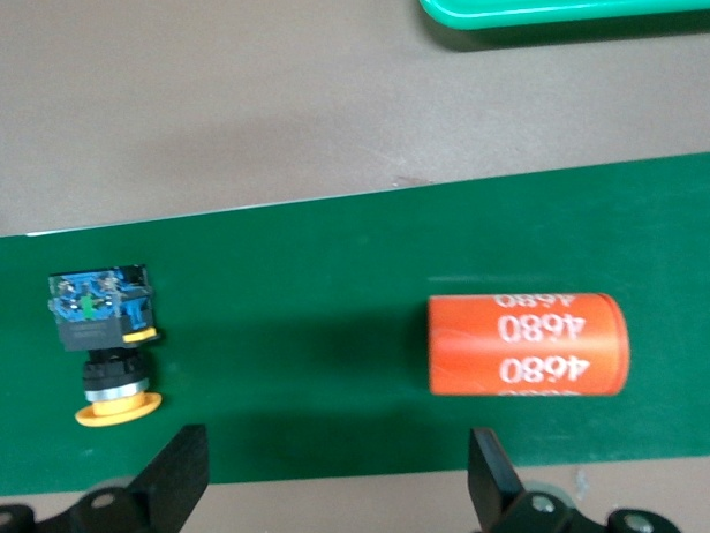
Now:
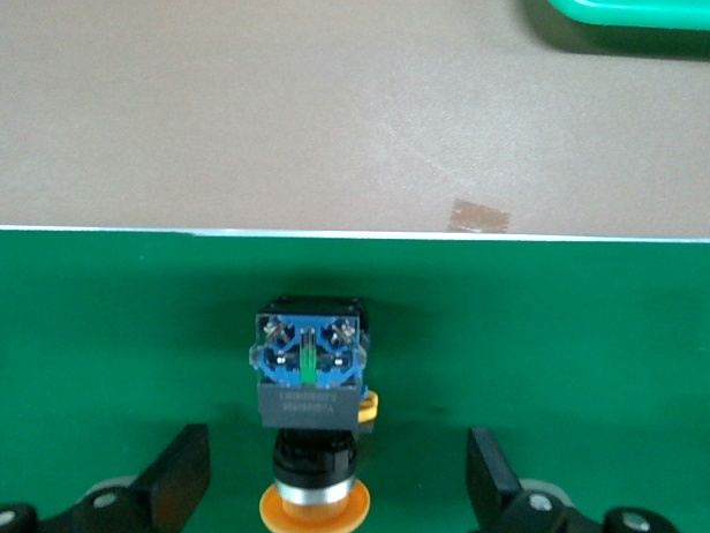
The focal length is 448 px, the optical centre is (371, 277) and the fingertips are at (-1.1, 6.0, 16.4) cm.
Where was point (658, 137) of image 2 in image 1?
[543, 106]
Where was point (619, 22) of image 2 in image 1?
[488, 25]
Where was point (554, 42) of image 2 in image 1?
[451, 45]
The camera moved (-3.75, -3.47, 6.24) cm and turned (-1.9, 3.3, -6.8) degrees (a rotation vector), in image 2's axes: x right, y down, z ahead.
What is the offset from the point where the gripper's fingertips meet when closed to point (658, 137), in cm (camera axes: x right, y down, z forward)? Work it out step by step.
In image 1: (543, 106)
Lens distortion: small
With the camera's turn undone = (543, 106) rotated by (1.9, -3.3, 6.8) degrees = (536, 113)
Disparity in x = 536 - 658 = -122 px
Pixels from centre = 536 - 371 = 165 px
Depth = (focal length * move right - pixels from centre * move ahead) / disparity = (448 * (-3.75) - 165 * 6.24) / (-122) = (-1680 - 1029.6) / (-122) = -2709.6 / (-122) = 22.2 cm
Right of the camera ≈ 14.4 cm
Down from the camera ≈ -7.0 cm
From the fingertips = (right, down, depth) - fingertips = (14.4, -7.0, 22.2) - (-1.1, 6.0, 16.4) = (15.5, -13.0, 5.8) cm
Between the fingers? no
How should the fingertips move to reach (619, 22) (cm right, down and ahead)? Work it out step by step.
In image 1: (488, 25)
Lens distortion: small
With the camera's turn undone = (488, 25) rotated by (1.9, -3.3, 6.8) degrees = (493, 23)
Disparity in x = 493 - 619 = -126 px
Pixels from centre = 493 - 371 = 122 px
Depth = (focal length * move right - pixels from centre * move ahead) / disparity = (448 * (-3.75) - 122 * 6.24) / (-126) = (-1680 - 761.28) / (-126) = -2441.28 / (-126) = 19.4 cm
Right of the camera ≈ 10.9 cm
Down from the camera ≈ -11.2 cm
From the fingertips = (right, down, depth) - fingertips = (10.9, -11.2, 19.4) - (-1.1, 6.0, 16.4) = (12.0, -17.2, 3.0) cm
Between the fingers? no
